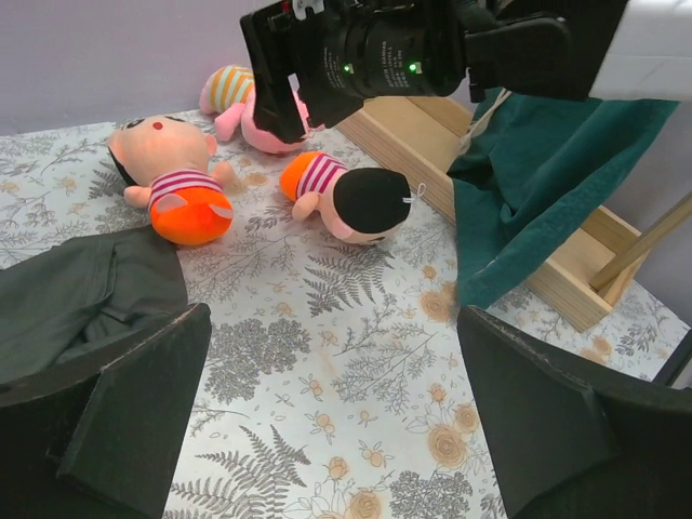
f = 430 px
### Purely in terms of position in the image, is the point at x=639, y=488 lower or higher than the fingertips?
lower

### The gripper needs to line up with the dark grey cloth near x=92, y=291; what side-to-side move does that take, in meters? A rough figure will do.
0.24 m left

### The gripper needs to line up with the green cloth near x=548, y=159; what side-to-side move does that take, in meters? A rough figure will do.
0.25 m right

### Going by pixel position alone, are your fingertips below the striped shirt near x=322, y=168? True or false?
true

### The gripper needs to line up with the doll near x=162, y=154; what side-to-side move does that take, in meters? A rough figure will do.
0.19 m left

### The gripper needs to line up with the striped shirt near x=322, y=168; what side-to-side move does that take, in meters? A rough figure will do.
0.02 m left

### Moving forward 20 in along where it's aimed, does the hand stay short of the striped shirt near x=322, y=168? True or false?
false

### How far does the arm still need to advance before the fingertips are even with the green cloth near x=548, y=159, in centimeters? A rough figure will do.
33 cm

